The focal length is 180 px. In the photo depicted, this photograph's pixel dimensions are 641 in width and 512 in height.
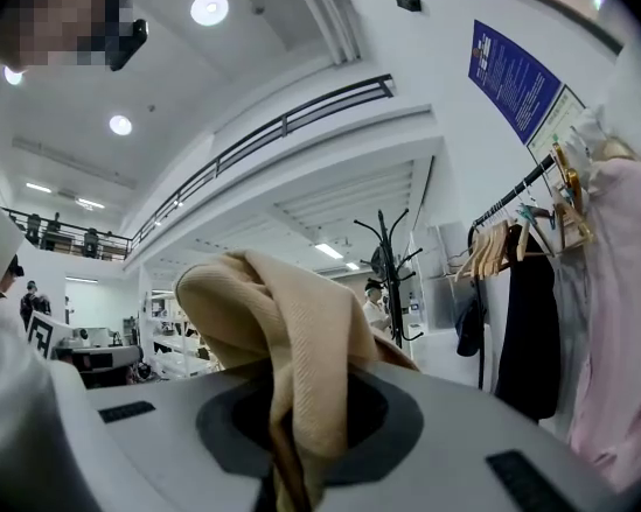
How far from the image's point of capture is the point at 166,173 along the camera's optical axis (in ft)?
11.876

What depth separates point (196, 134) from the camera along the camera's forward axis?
2923 millimetres

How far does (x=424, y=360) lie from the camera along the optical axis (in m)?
0.881

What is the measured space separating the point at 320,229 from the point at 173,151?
13.200 feet

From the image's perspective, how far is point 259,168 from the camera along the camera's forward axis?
1640 mm

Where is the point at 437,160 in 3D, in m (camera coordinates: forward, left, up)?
(1.323, -1.055, 0.873)

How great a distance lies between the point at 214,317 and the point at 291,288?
0.052 metres

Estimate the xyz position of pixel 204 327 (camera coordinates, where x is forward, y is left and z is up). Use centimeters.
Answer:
(9.4, 7.3, -4.5)

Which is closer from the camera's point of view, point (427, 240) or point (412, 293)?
point (427, 240)

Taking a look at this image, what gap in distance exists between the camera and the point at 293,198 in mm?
2269

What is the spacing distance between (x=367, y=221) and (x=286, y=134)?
1.987 meters

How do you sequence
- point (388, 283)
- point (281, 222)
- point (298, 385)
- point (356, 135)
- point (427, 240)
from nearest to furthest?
point (298, 385), point (388, 283), point (427, 240), point (356, 135), point (281, 222)

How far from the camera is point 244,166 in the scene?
1659 millimetres

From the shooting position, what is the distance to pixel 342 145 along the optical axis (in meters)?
1.360

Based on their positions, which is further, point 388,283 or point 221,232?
point 221,232

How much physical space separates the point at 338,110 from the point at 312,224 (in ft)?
6.018

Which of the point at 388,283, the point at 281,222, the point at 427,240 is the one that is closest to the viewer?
the point at 388,283

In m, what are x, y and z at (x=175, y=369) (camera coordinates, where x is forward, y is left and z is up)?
(2.060, 2.369, -1.839)

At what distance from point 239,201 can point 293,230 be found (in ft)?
3.599

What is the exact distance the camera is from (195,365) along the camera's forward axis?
2340mm

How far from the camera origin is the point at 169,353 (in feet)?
8.139

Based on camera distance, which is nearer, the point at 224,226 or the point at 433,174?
the point at 433,174

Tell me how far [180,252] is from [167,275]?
7.249 ft
